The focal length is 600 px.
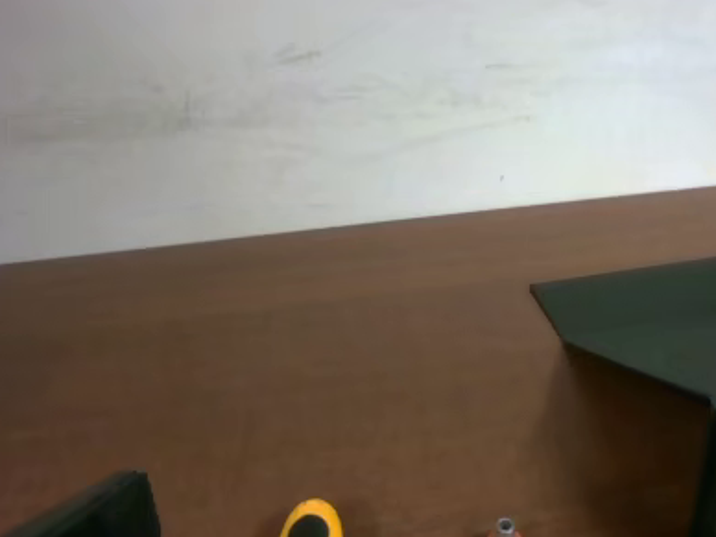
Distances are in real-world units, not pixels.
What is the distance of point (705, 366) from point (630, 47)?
1.272 ft

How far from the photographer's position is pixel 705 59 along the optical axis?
0.551 metres

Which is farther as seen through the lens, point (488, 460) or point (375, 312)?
point (375, 312)

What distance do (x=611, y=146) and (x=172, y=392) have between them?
1.537 ft

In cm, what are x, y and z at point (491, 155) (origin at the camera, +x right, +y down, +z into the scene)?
(13.6, -11.3, 59.4)

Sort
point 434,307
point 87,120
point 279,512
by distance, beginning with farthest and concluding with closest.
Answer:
point 87,120 > point 434,307 > point 279,512

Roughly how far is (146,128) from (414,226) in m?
0.262

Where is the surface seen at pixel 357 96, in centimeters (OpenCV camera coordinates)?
(0.1, -15.9, 56.9)

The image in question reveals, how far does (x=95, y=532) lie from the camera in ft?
0.274

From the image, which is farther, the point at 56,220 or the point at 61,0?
the point at 56,220

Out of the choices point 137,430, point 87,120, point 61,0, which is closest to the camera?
point 137,430

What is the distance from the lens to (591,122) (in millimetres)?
579

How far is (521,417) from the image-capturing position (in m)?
0.344

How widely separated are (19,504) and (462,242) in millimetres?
386

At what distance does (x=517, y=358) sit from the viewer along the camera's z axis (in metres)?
0.393

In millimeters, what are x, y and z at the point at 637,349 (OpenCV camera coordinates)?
(172, 50, 348)

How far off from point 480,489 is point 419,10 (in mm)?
416

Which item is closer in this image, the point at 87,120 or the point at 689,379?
the point at 689,379

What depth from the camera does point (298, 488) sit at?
32.4 centimetres

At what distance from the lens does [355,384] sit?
394 millimetres

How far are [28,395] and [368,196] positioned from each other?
33.3cm

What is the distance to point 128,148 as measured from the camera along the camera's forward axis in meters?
0.589

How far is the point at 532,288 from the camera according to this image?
1.543ft
